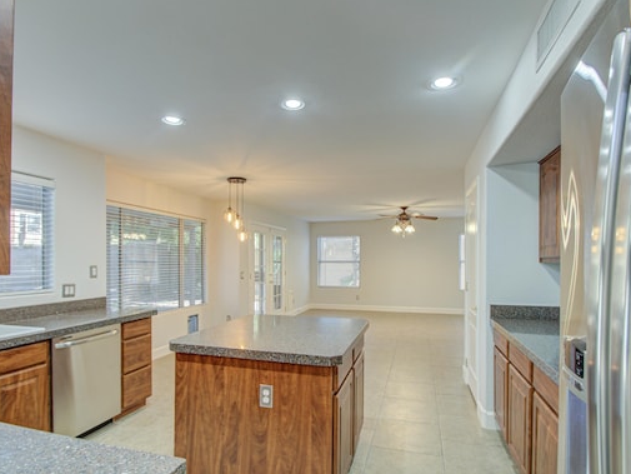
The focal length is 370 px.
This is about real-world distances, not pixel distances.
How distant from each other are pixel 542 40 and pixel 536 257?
1851 millimetres

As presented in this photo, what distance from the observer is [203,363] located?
78.7 inches

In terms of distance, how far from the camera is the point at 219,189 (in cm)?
532

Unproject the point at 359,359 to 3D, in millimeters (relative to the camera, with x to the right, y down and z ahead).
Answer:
(302, 847, 2522)

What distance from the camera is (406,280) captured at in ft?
30.2

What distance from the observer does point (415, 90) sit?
2.26 meters

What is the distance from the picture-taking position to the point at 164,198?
5099mm

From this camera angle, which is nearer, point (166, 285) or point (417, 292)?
point (166, 285)

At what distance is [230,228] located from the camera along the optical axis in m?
6.33

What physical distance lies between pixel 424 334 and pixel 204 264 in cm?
402

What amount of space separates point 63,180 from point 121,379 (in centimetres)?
179

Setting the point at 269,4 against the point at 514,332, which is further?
the point at 514,332

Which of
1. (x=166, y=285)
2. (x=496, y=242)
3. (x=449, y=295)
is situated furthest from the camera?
(x=449, y=295)

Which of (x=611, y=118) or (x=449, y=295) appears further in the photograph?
(x=449, y=295)

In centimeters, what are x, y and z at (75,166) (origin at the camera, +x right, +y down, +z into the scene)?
(-218, -64, 334)

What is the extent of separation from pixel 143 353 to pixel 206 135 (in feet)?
6.55

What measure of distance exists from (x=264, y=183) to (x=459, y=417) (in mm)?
3448

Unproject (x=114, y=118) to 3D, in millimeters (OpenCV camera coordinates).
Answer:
(-1477, -871, 2701)

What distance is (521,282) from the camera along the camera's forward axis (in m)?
2.92

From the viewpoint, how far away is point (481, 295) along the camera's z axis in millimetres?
3100

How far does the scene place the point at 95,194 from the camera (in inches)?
139

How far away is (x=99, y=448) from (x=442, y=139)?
3.10 m

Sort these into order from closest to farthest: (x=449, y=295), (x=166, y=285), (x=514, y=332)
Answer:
(x=514, y=332) < (x=166, y=285) < (x=449, y=295)
